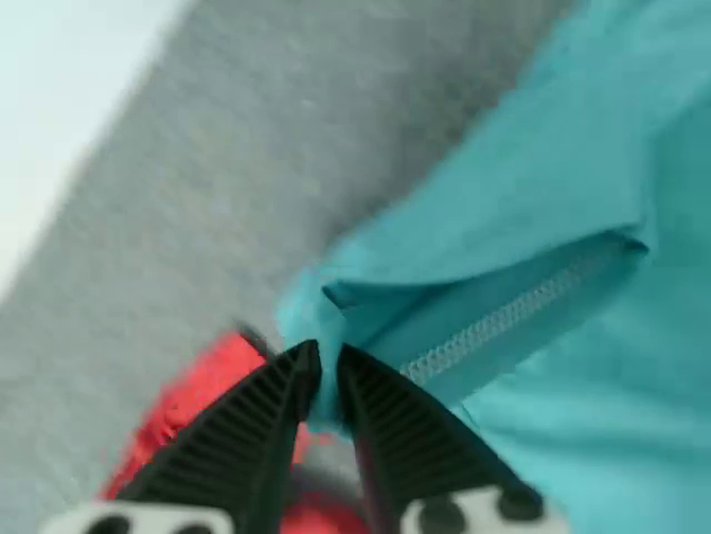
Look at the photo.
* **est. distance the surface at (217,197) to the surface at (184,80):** 8.0 centimetres.
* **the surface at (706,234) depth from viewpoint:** 20.3 centimetres.
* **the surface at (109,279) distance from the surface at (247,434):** 28.8 centimetres.
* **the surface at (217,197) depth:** 30.7 centimetres.
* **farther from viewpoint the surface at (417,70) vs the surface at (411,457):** The surface at (417,70).
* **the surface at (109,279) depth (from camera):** 34.2 centimetres.
